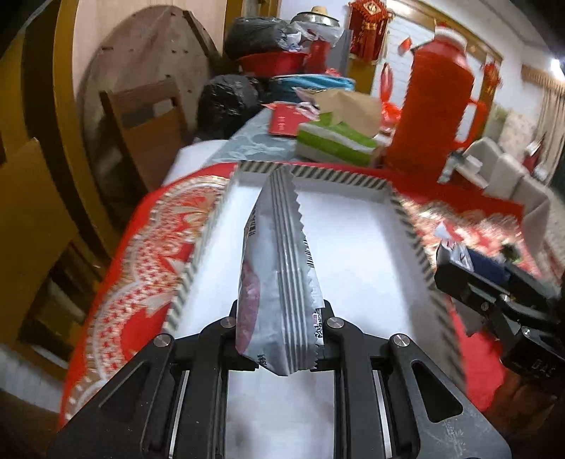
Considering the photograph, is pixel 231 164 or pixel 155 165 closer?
pixel 231 164

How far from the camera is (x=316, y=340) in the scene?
64 mm

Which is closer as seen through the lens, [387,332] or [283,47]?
[387,332]

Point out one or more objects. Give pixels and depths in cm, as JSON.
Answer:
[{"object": "silver snack packet", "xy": [279, 282], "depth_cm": 7.2}]

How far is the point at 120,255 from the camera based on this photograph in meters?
0.19

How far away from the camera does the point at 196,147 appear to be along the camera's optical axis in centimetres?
72.2

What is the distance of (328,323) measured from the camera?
8.0 cm

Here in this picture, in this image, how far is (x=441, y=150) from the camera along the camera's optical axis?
299 millimetres

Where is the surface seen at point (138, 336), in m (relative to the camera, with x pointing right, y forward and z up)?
(-0.116, 0.134, -0.085)

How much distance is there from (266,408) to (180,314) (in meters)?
0.09

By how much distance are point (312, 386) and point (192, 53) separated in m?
1.42

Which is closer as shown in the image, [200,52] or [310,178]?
[310,178]

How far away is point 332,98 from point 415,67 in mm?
179

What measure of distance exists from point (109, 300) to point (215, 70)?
1559 mm

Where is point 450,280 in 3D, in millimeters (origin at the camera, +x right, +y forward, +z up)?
(96, 92, -27)

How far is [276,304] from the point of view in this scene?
68mm

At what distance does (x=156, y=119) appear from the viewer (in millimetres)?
585

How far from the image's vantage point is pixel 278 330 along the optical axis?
6.3cm
